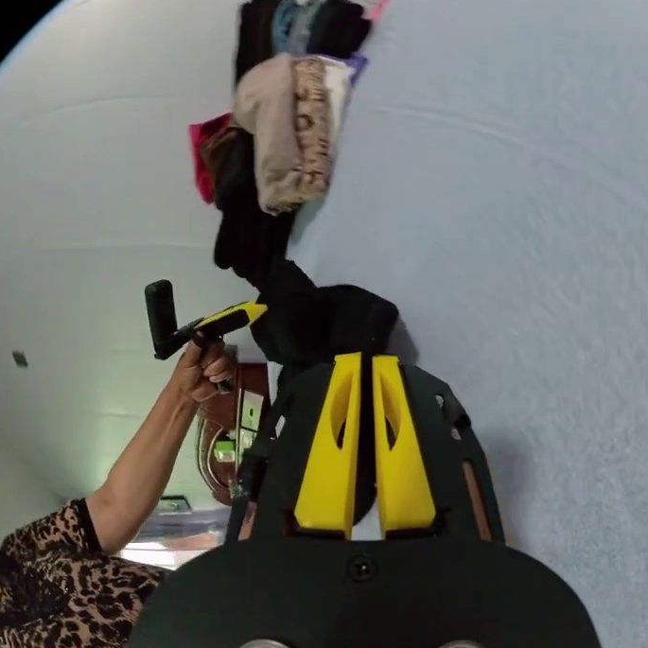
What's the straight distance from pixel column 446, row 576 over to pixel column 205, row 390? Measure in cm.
38.2

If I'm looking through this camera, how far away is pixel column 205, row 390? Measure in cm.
35.7

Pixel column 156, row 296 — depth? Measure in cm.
31.3

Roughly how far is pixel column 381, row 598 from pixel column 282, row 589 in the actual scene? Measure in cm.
2.0

